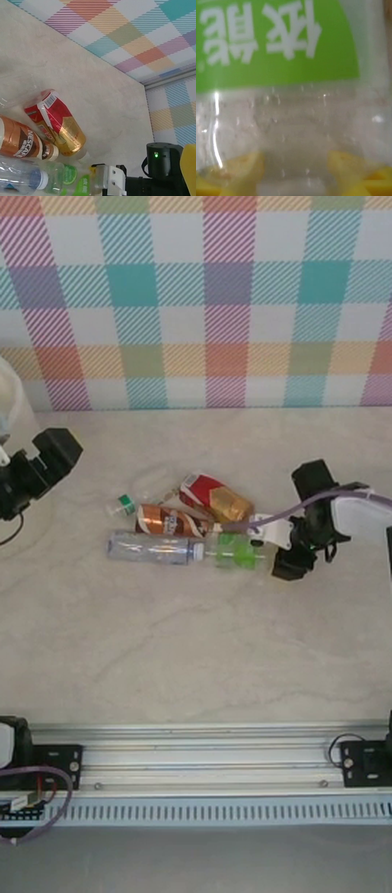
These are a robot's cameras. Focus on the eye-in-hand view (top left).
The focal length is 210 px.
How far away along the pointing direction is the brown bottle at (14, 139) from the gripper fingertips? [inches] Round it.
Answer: about 8 inches
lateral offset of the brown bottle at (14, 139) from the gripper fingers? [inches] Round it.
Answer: left by 4 inches
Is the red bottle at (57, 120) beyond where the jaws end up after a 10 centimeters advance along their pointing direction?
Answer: yes
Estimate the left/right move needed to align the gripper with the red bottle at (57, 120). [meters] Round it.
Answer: left by 0.03 meters
